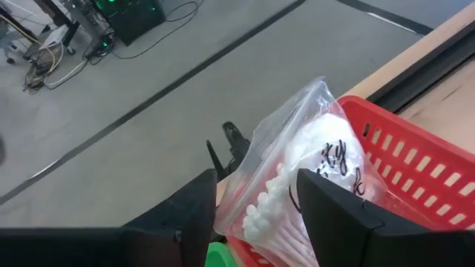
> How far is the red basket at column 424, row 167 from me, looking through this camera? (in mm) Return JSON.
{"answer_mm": 131}
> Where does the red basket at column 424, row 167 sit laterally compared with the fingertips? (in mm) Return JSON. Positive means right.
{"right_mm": 93}
